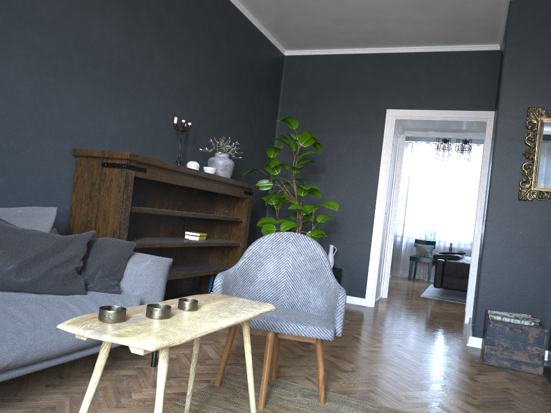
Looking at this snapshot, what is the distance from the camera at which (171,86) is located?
12.9 ft

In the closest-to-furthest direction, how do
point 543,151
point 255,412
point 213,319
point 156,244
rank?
point 213,319 → point 255,412 → point 156,244 → point 543,151

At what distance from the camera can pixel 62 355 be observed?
194cm

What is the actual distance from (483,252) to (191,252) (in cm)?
256

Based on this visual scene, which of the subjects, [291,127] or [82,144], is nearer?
[82,144]

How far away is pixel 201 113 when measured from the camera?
4.40 m

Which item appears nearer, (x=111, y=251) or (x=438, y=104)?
(x=111, y=251)

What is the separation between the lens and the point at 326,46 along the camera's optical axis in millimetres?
5720

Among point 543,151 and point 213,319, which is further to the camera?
point 543,151

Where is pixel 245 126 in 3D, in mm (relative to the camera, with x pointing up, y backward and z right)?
(967, -5237, -334)

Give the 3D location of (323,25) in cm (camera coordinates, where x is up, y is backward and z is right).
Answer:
(203, -512, 51)

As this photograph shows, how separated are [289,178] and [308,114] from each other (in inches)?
32.1

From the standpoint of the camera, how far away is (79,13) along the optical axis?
118 inches

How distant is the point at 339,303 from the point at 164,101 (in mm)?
2426

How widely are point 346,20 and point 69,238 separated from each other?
3.84 m

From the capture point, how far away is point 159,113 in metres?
3.83

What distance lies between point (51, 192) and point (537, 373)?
3.45 metres

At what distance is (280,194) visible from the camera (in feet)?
16.0

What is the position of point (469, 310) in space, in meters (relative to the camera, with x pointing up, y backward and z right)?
(-1.02, -5.05, 2.05)

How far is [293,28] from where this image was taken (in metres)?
5.29

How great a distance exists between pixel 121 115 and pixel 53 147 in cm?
66

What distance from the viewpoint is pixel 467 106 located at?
5.20 metres

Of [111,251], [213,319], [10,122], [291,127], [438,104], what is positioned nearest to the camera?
[213,319]
